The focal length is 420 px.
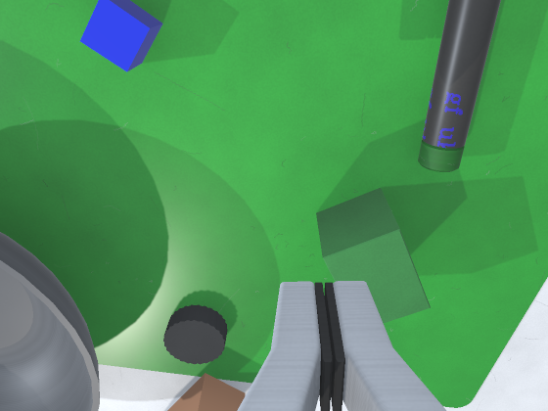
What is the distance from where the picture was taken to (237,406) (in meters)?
0.240

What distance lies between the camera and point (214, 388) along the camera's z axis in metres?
0.240

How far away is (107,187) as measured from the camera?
0.187 m

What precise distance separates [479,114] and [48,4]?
0.557 feet

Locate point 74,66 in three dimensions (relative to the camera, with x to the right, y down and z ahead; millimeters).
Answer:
(-77, -54, 162)

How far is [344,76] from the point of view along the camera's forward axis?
0.530 ft

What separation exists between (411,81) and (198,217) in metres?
0.109

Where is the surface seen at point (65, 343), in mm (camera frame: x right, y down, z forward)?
(-108, 72, 218)

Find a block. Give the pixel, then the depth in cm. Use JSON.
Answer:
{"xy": [372, 253], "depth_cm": 15.8}

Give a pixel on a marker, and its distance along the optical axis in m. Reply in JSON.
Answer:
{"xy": [460, 65], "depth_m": 0.143}

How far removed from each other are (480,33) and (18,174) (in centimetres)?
19.3

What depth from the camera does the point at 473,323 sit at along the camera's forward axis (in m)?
0.222

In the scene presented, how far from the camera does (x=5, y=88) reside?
0.166 metres

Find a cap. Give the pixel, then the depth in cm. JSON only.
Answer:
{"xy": [196, 335], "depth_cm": 21.4}

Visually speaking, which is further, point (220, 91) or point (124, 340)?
point (124, 340)

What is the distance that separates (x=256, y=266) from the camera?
0.676 ft

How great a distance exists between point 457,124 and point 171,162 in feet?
0.381

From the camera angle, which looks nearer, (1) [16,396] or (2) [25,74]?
(2) [25,74]

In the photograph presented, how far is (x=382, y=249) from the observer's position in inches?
6.18
